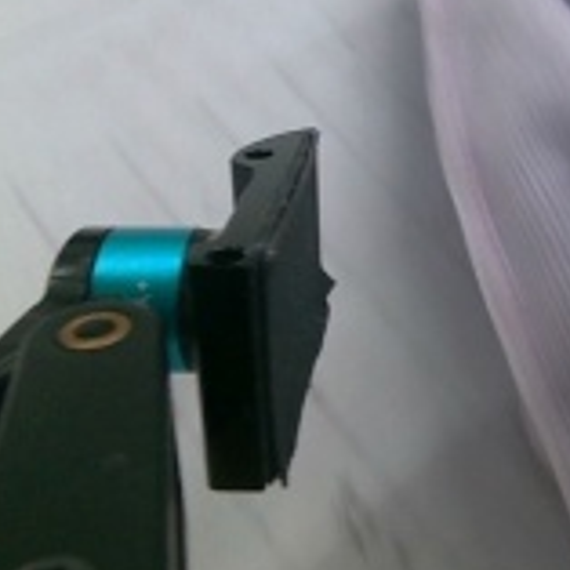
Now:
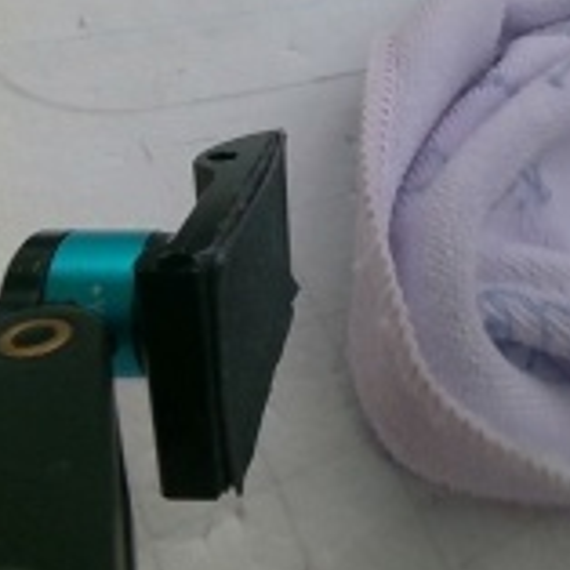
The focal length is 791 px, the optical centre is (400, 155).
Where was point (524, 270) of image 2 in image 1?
hidden
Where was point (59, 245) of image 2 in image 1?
on the gripper
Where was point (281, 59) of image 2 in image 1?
out of view
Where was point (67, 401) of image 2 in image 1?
on the gripper
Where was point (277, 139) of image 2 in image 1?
on the gripper
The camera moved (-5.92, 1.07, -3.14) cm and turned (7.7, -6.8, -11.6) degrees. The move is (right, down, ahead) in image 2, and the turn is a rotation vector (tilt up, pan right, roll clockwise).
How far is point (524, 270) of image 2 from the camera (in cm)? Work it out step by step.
In image 1: hidden, so can't triangulate
Estimated depth ≈ 14.4 cm
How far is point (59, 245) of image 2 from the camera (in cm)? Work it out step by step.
In image 1: it moves with the camera, so can't triangulate
Estimated depth ≈ 7.9 cm
